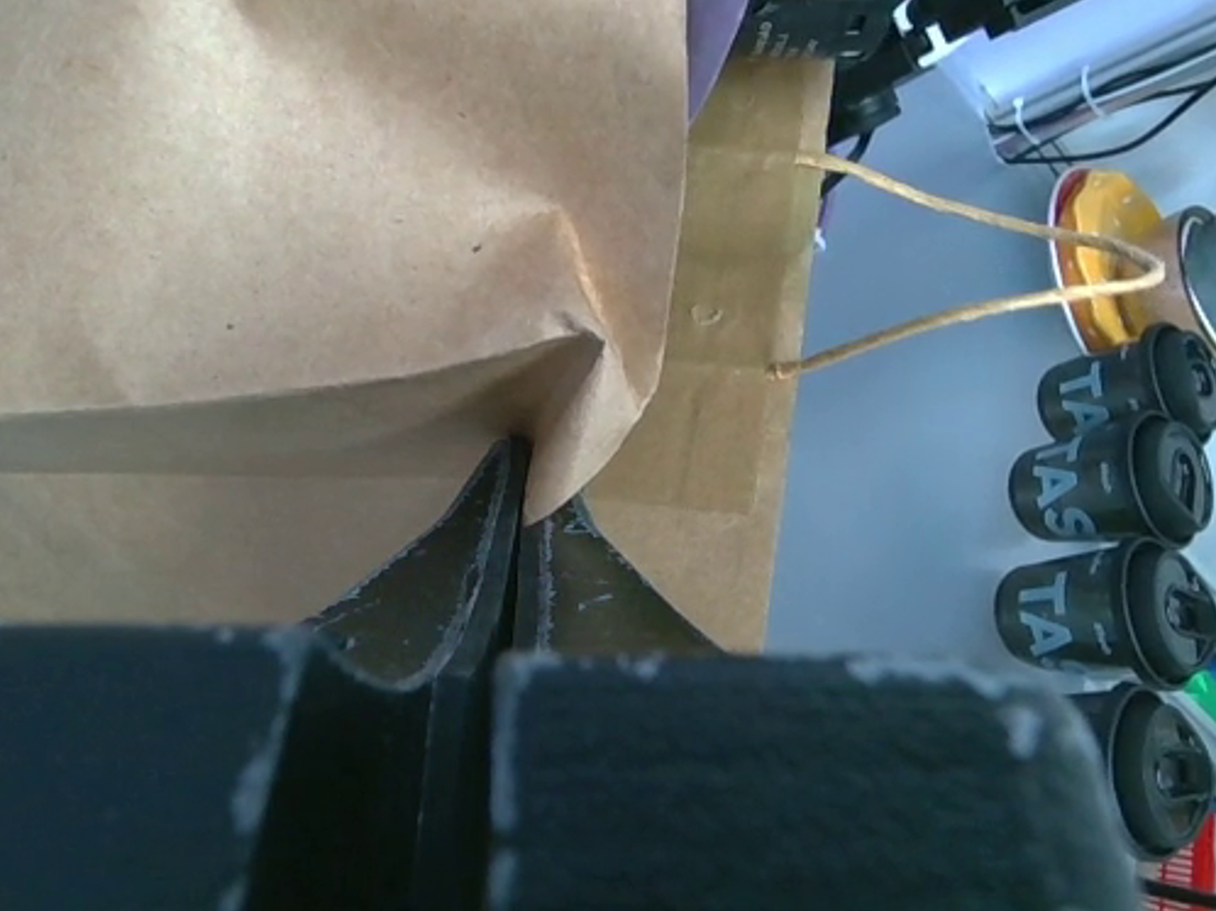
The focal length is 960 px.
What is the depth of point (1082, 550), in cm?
63.7
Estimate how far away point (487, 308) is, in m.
0.118
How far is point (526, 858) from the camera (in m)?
0.030
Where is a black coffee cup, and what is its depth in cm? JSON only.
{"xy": [1129, 477], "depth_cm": 59.3}
